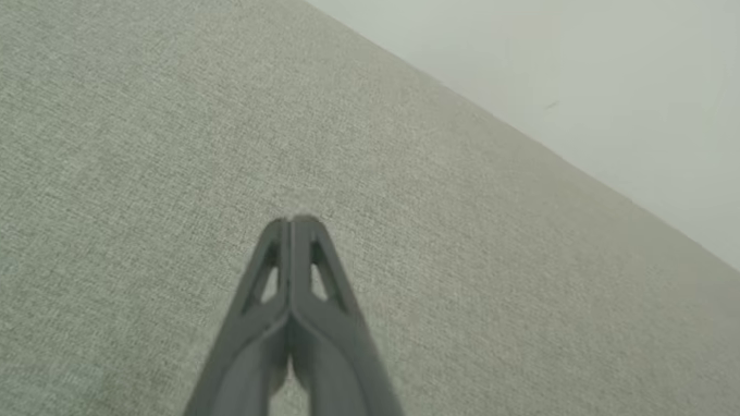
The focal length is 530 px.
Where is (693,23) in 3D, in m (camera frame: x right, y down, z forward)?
(0.353, -0.203, 0.631)

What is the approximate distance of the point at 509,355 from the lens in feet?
0.82

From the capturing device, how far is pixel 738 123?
692 millimetres

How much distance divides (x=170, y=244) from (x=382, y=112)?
192mm

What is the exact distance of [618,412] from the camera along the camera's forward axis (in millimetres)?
270

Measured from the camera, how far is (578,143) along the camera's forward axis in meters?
0.71

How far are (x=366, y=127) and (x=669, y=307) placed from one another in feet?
0.79

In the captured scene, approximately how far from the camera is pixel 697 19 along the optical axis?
62.8 cm

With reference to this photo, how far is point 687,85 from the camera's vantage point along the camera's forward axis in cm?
66.9

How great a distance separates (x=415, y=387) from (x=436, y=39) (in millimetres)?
519

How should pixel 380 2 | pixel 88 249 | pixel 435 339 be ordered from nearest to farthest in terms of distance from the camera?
pixel 88 249 → pixel 435 339 → pixel 380 2

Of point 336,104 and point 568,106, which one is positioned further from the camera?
point 568,106

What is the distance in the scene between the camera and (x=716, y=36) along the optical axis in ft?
2.09

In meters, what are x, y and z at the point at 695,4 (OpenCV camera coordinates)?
(0.350, -0.220, 0.621)

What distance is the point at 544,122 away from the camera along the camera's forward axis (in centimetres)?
70.2

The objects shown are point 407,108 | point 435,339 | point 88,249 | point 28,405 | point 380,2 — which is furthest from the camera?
point 380,2

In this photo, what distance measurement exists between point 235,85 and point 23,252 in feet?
0.48

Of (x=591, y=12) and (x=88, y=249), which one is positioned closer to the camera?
(x=88, y=249)

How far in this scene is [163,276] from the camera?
181mm

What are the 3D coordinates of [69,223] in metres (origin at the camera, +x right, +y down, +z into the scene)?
(-0.106, 0.005, 0.173)

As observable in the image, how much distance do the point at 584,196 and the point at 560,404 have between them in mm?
236

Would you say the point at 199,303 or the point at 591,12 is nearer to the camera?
the point at 199,303

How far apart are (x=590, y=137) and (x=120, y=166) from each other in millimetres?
639
